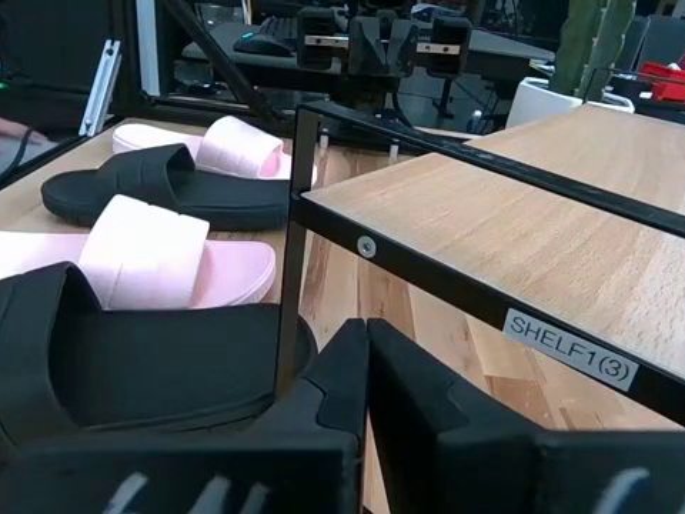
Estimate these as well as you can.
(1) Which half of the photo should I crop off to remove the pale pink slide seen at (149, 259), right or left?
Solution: left
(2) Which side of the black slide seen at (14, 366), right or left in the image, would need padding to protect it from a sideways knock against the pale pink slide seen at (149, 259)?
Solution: right
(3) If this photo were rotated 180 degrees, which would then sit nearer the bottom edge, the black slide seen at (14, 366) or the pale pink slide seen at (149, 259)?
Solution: the pale pink slide
